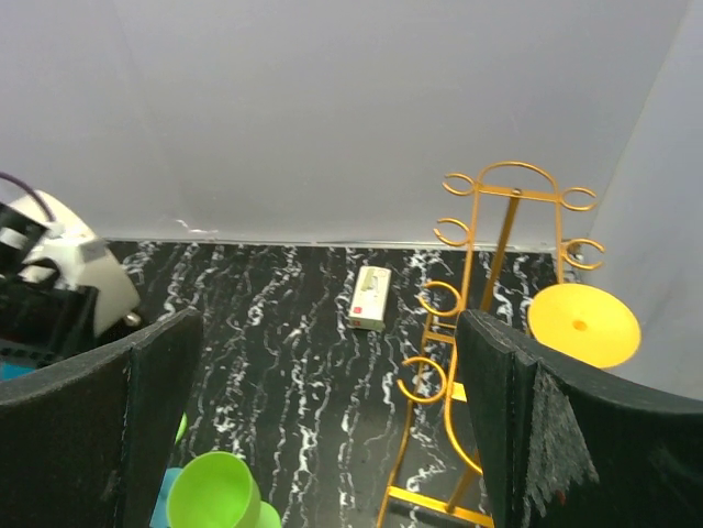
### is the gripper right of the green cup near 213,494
yes

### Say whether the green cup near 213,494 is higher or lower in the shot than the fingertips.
lower

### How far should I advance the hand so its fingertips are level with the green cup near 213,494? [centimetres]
2.9

